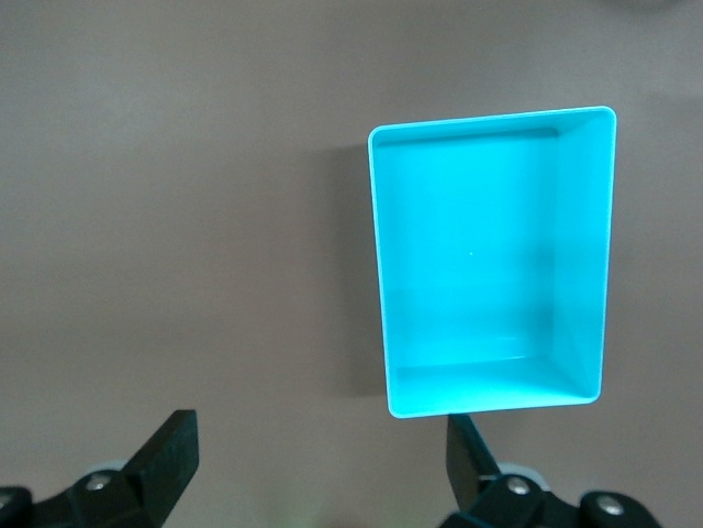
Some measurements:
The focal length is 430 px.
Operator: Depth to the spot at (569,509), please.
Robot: 10.2 centimetres
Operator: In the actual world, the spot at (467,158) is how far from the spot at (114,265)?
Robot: 47.0 centimetres
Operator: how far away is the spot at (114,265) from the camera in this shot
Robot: 55.1 centimetres
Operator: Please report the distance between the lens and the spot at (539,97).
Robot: 49.9 centimetres
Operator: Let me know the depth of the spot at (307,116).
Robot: 50.6 centimetres
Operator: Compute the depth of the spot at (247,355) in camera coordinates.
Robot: 58.0 centimetres
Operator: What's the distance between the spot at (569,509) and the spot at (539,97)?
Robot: 50.3 centimetres
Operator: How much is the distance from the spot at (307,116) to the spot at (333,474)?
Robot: 50.2 centimetres
